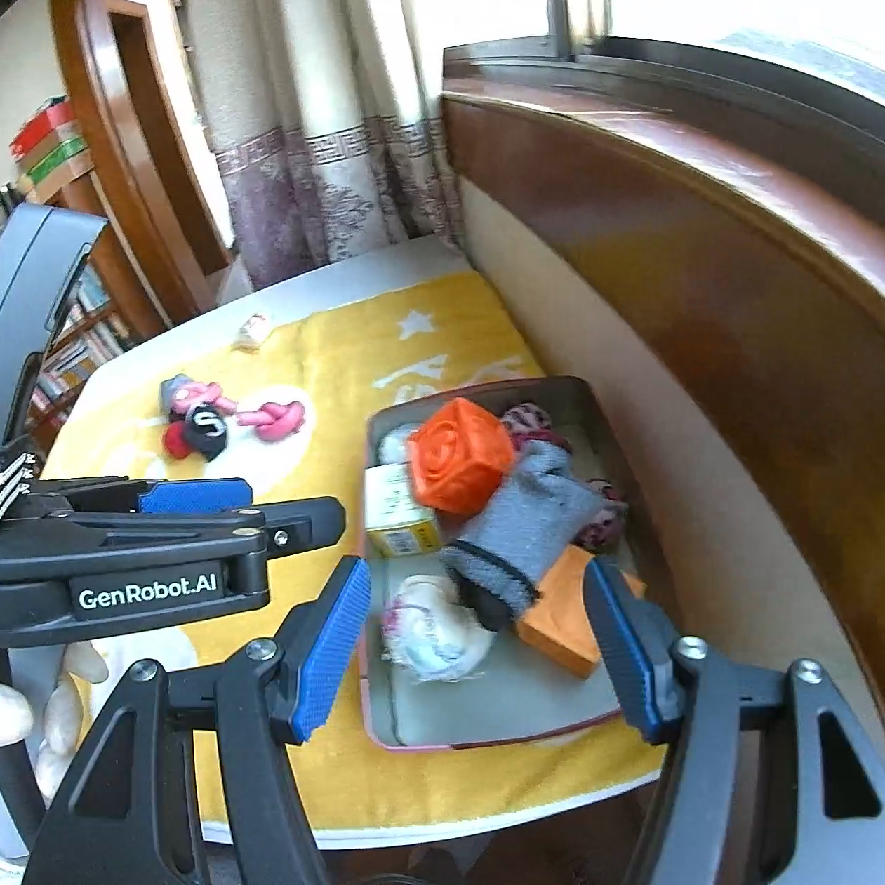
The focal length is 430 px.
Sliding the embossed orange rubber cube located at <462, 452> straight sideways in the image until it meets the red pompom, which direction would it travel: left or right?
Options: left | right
left
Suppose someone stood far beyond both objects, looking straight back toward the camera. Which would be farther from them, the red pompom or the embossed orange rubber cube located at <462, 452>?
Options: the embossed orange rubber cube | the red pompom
the embossed orange rubber cube
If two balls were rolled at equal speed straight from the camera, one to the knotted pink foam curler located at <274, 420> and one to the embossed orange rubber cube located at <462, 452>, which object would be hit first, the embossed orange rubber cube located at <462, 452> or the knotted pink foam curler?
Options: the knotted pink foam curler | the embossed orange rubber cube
the embossed orange rubber cube
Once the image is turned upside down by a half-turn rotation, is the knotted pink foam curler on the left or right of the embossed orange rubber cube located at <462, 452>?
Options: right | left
right
